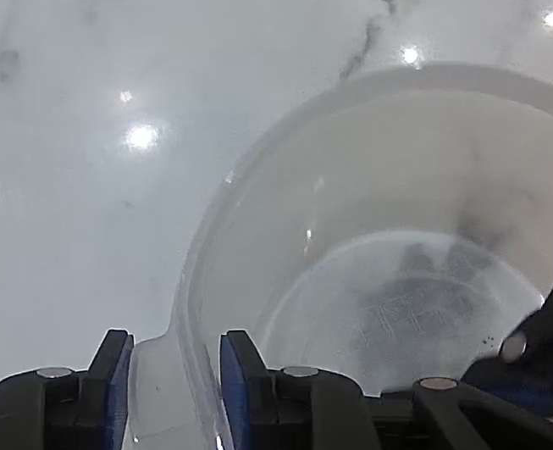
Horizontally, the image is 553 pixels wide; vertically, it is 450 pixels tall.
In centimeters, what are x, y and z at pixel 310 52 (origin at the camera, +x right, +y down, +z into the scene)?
(1.6, -7.6, 27.4)

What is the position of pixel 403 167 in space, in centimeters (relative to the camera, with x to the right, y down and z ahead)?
(4.2, -1.9, 20.7)

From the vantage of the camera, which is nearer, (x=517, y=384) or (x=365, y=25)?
(x=517, y=384)

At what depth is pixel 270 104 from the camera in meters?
0.260

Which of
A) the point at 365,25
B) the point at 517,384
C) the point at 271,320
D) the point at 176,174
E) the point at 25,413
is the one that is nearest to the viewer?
the point at 25,413

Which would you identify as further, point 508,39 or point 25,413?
point 508,39

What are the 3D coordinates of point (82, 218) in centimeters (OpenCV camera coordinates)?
(-7.3, -0.2, 23.0)

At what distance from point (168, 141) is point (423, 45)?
128 millimetres

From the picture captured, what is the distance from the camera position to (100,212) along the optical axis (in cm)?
23.2

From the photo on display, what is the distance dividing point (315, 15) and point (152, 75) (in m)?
0.083

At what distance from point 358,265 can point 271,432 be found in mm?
121

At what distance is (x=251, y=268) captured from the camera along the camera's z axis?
7.86 inches

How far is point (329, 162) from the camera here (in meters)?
0.199

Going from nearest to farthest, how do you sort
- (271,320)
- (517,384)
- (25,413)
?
(25,413)
(517,384)
(271,320)

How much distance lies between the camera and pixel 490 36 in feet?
0.951

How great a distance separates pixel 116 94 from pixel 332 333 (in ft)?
0.437

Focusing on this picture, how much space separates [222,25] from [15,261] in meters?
0.140

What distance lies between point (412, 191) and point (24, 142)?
0.154 meters

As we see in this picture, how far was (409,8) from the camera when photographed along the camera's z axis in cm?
29.3

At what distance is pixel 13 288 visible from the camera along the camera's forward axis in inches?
8.48

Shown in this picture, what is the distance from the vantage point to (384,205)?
0.703 ft

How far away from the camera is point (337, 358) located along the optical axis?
20.9 cm
